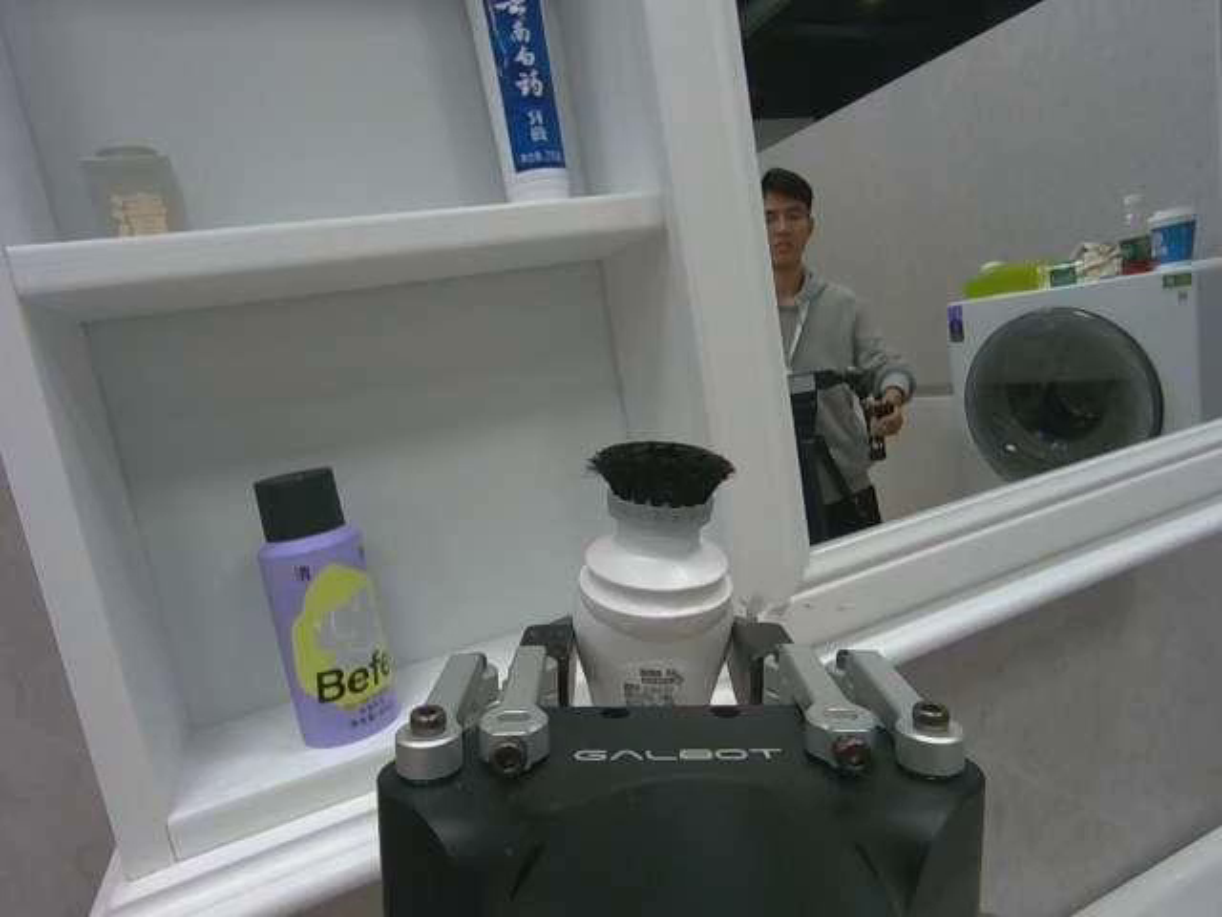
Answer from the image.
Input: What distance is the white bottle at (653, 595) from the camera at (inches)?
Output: about 7.1 in
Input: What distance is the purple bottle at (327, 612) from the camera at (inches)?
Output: about 12.9 in
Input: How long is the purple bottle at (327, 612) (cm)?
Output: about 12.1 cm
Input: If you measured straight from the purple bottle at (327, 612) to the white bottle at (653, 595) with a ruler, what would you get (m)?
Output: about 0.201 m
